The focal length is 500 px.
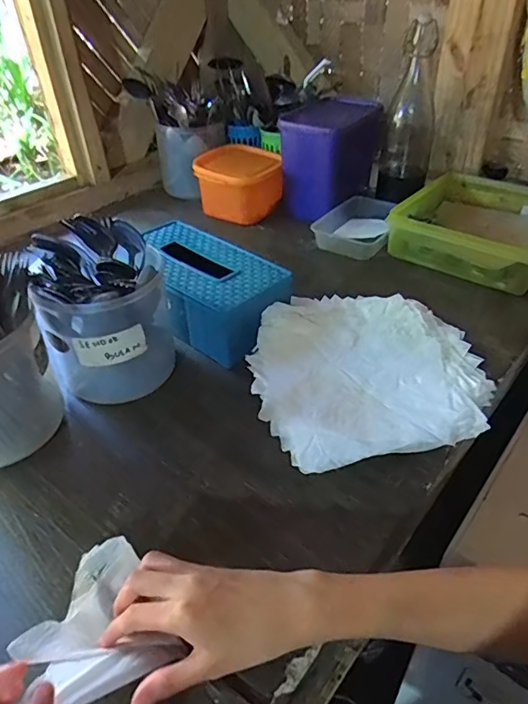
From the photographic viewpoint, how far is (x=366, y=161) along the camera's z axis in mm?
980

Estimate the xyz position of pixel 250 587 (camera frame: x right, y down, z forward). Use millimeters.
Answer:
(-10, 163, 344)

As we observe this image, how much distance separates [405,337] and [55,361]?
398 millimetres

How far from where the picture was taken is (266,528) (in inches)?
17.58

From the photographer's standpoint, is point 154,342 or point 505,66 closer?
point 154,342

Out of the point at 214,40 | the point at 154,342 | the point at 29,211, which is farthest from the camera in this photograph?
the point at 214,40

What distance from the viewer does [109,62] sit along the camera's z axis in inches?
39.75

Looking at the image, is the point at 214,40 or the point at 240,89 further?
the point at 214,40

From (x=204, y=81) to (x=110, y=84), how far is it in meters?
0.278

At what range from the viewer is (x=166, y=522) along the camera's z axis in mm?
452

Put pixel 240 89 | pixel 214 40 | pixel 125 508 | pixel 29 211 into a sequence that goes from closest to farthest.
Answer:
1. pixel 125 508
2. pixel 29 211
3. pixel 240 89
4. pixel 214 40

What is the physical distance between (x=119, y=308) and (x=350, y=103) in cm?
69.1

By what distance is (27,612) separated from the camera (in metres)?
0.386

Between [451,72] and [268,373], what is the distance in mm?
709

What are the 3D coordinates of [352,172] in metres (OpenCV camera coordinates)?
(0.181, -0.367, 1.023)

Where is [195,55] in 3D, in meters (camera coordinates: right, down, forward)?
(-0.156, -0.680, 1.152)

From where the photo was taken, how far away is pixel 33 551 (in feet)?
1.406

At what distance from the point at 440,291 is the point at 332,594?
507 mm

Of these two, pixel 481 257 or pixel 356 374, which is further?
pixel 481 257

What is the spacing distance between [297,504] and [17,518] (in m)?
0.255

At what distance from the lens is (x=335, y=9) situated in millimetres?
961

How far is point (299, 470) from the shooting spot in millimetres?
464

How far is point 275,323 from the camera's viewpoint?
59.0cm
